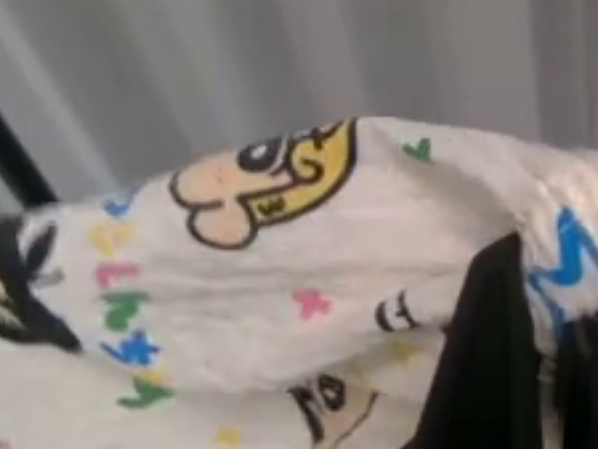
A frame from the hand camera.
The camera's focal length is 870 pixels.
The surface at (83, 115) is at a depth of 122.1 cm.
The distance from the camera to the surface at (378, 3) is 103.3 cm.
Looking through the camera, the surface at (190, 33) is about 110.4 cm away.
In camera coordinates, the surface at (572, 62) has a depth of 107.9 cm.
